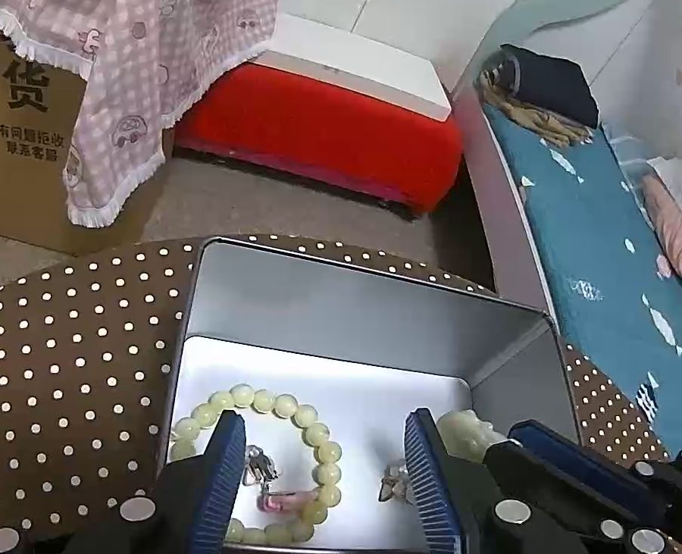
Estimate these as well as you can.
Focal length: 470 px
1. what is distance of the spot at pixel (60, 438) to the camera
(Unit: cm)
Depth: 15.1 centimeters.
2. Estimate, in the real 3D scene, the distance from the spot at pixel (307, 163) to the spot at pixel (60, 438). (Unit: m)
~1.189 meters
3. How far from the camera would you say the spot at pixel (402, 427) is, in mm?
206 millimeters or so.
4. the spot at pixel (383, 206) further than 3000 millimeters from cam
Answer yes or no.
No.
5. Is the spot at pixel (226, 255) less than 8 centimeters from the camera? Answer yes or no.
No.
